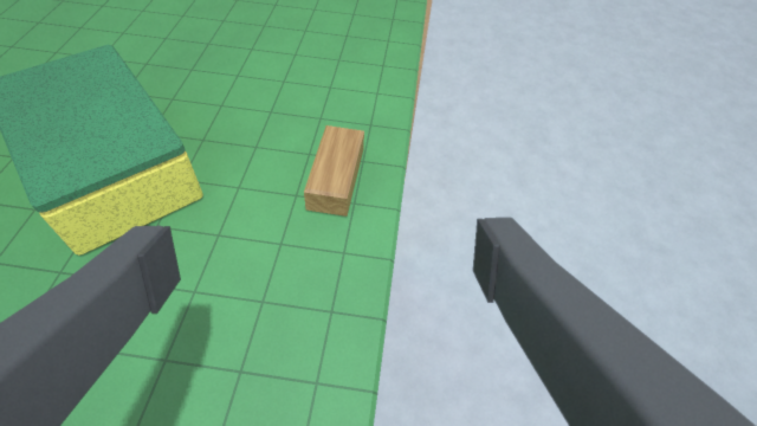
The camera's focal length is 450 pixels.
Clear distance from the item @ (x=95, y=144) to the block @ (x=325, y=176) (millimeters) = 52 mm
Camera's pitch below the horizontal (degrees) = 53 deg
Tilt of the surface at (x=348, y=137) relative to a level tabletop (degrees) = 0 deg
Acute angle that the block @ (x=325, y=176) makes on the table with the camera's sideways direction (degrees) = 81 deg
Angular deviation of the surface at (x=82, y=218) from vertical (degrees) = 0 deg
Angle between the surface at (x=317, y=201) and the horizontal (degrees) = 90 deg
